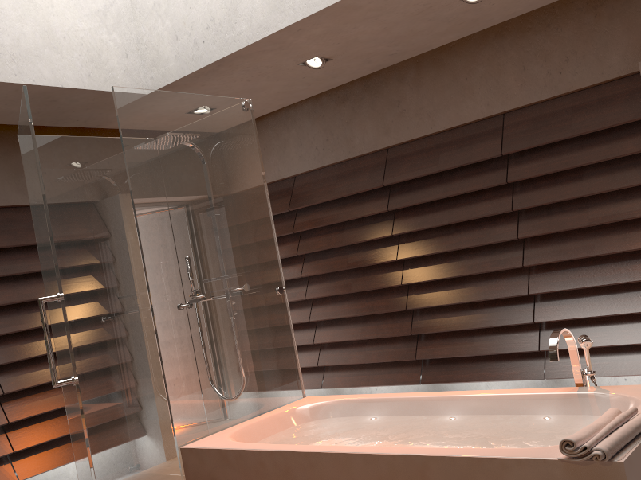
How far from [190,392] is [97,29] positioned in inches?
94.9

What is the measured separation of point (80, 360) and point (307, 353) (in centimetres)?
243

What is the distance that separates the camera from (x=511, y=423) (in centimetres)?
288

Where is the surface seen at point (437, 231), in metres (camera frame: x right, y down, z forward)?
(0.85, -0.06, 5.14)

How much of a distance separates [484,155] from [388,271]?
120 cm

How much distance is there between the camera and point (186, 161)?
11.7 ft

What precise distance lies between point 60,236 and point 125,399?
3.29ft

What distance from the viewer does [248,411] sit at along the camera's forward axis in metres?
3.61

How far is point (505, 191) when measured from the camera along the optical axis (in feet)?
15.6

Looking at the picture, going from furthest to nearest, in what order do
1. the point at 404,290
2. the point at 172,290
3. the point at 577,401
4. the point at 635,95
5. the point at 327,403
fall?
the point at 404,290 > the point at 635,95 > the point at 327,403 > the point at 172,290 > the point at 577,401

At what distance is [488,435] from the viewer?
9.14 feet

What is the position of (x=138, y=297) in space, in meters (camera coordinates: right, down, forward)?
(-1.09, 0.35, 4.28)

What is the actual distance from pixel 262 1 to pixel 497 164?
1.93 metres

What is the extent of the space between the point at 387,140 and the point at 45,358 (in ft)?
9.53

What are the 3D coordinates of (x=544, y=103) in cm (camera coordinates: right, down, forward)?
(147, -90, 462)

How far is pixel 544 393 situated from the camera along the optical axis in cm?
296

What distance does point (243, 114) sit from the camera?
12.9ft

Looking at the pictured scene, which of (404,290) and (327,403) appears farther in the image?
(404,290)

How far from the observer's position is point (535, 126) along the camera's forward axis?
459 cm

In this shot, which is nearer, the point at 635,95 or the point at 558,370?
the point at 635,95

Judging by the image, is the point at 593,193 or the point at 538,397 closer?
the point at 538,397

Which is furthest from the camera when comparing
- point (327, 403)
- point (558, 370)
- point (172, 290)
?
point (558, 370)

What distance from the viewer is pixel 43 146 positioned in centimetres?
398
